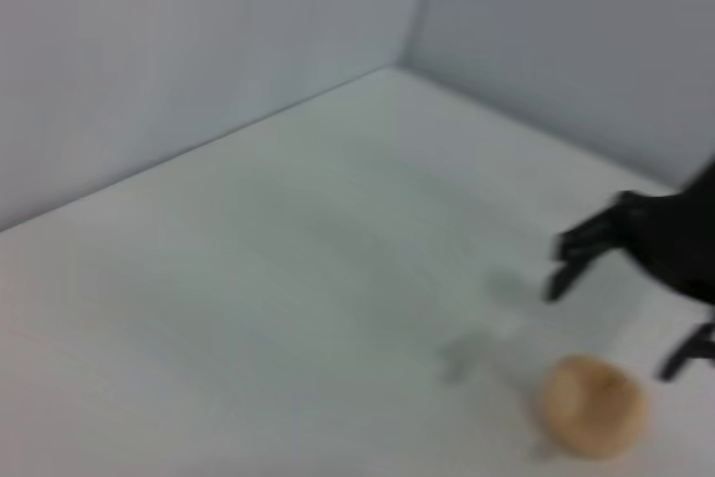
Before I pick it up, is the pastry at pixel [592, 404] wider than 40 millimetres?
Yes.

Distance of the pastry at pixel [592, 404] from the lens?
47.1 centimetres, roughly.

